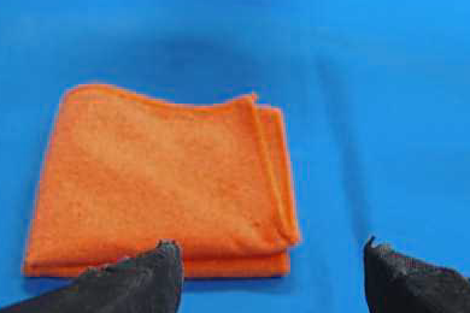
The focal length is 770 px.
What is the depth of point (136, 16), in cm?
63.4
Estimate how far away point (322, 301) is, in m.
0.41
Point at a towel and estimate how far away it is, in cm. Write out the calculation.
Pixel: (160, 182)
Opposite edges: (38, 180), (291, 183)
Span in the image = √((291 - 38)² + (183 - 180)²) = 253 px
Real span ≈ 14.8 cm
Distance from the camera = focal length · real span / span in the image = 770 · 14.8 / 253 = 45.0 cm
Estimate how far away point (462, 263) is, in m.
0.45
